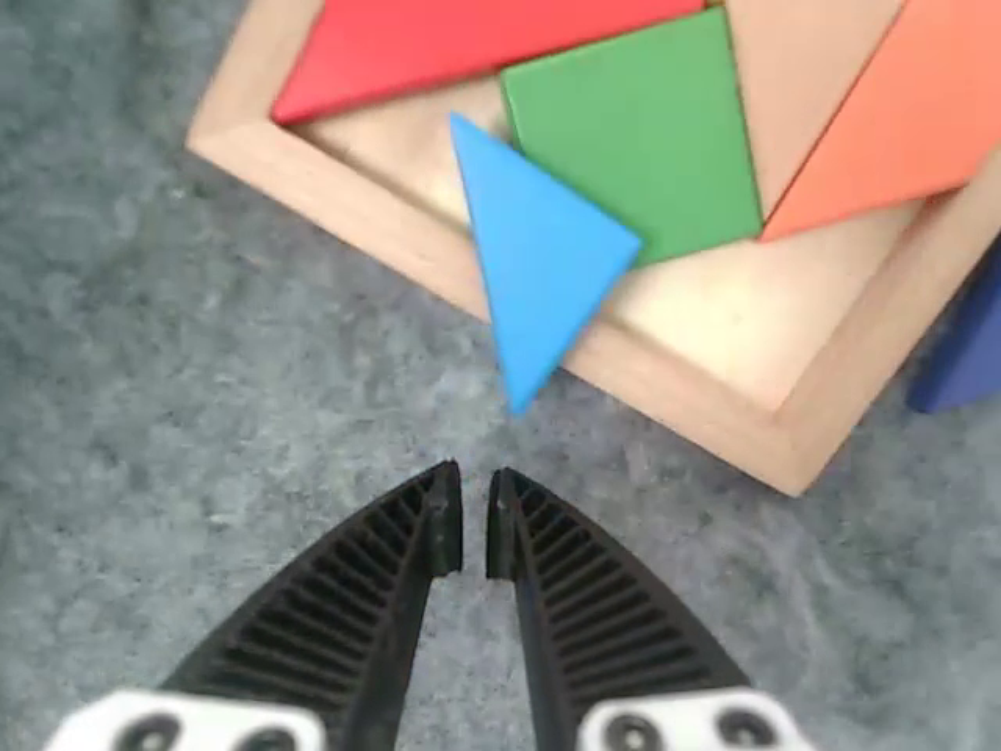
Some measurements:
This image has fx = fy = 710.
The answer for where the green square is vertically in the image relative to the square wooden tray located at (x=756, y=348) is up.
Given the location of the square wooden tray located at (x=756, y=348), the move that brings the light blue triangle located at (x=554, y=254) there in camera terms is 0.038 m to the right, 0.014 m down and 0.017 m forward.
